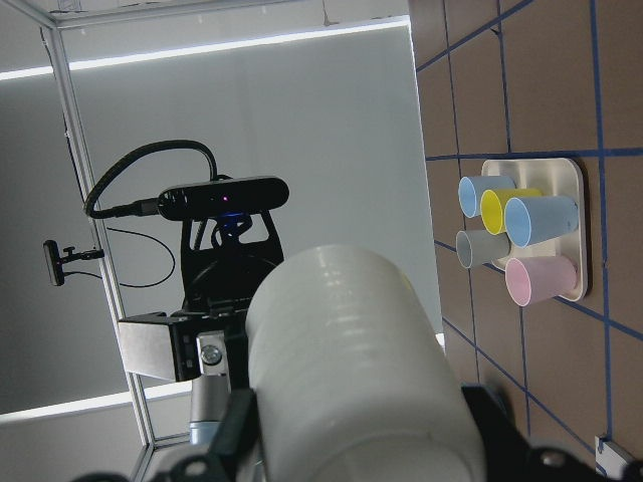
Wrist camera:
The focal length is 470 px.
What is the depth value of the surface at [368, 172]?
a. 1.44 m b. 2.31 m
b. 2.31 m
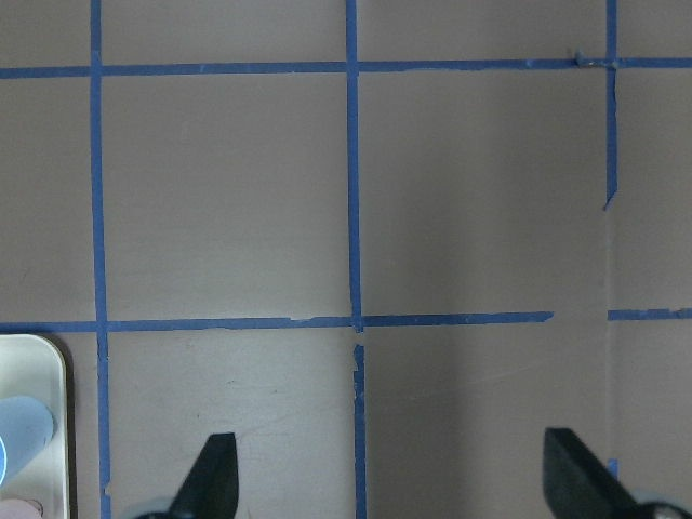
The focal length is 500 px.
What is the depth value of the surface at [353, 51]?
a. 0.47 m b. 0.29 m c. 0.18 m d. 0.11 m
a. 0.47 m
